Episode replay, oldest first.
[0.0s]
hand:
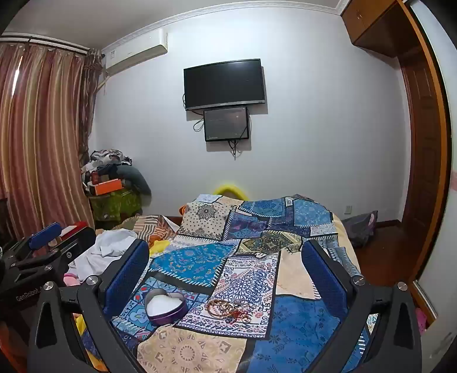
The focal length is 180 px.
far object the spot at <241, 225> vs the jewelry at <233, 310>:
The spot at <241, 225>.
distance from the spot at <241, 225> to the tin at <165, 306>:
0.58 meters.
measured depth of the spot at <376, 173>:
1.44 meters.
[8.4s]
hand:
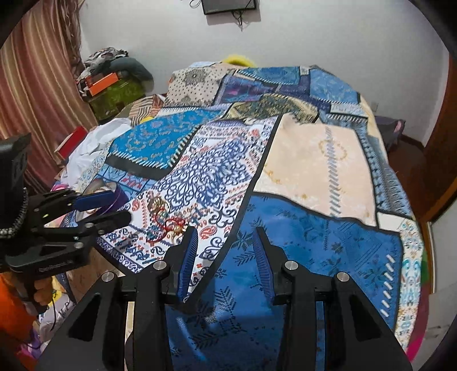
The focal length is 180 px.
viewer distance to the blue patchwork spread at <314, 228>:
0.16 meters.
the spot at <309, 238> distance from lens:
0.15 meters.
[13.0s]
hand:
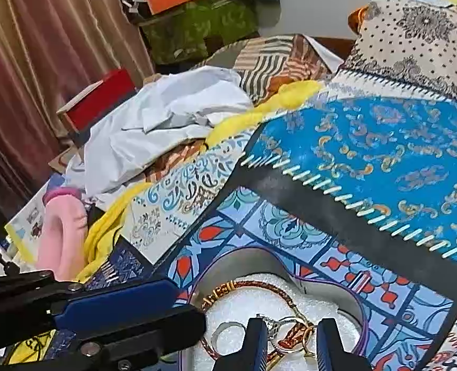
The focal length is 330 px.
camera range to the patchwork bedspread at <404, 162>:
0.25 meters.
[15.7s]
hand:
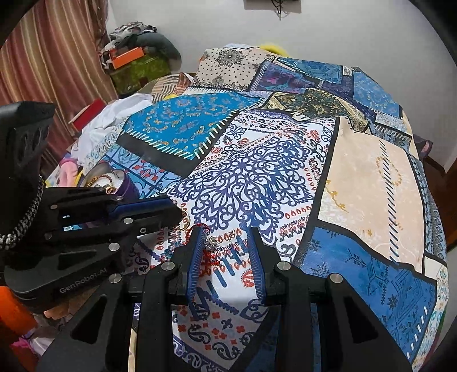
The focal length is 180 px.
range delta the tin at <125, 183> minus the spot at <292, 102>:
-0.15 meters.
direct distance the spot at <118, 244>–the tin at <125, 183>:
0.12 meters.
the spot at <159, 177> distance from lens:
0.23 meters.
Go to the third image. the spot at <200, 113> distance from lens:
0.72 meters.
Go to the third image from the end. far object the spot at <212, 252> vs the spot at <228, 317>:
The spot at <212, 252>.
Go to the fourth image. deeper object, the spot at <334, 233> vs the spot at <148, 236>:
The spot at <148, 236>.
